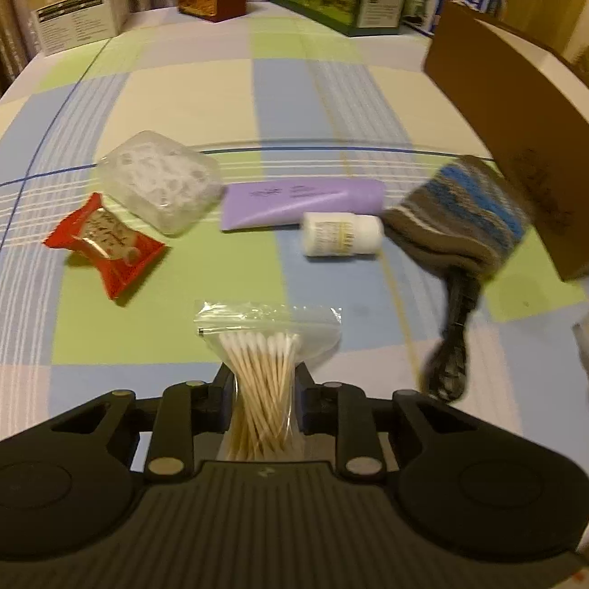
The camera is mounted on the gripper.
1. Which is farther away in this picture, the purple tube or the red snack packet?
the purple tube
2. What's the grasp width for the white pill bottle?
~2.7 cm
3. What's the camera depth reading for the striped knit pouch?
~21.4 cm
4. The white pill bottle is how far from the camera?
~19.5 cm
